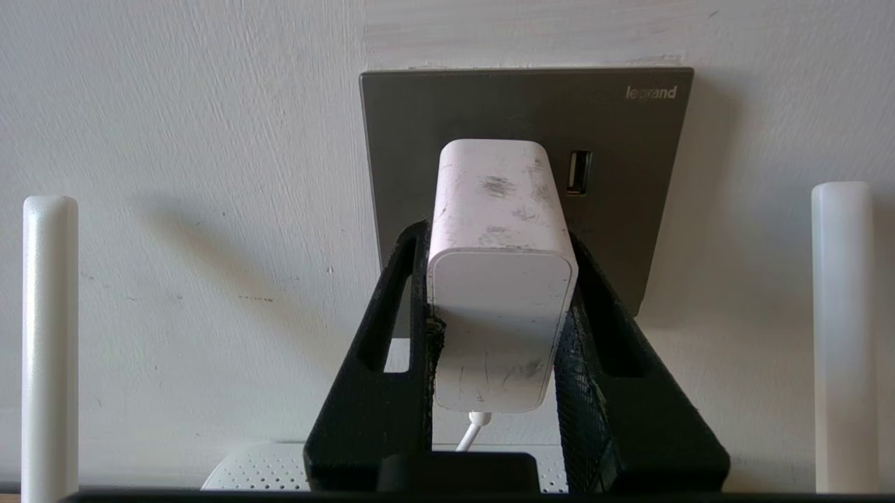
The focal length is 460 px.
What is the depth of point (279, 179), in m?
0.140
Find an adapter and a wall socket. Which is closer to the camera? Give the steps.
Adapter: at (500, 279), depth ≈ 8.9 cm
Wall socket: at (629, 210), depth ≈ 12.9 cm
Compare the depths: 8.9 < 12.9
Closer: adapter
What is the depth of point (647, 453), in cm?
6.4
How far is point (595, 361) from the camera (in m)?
0.079
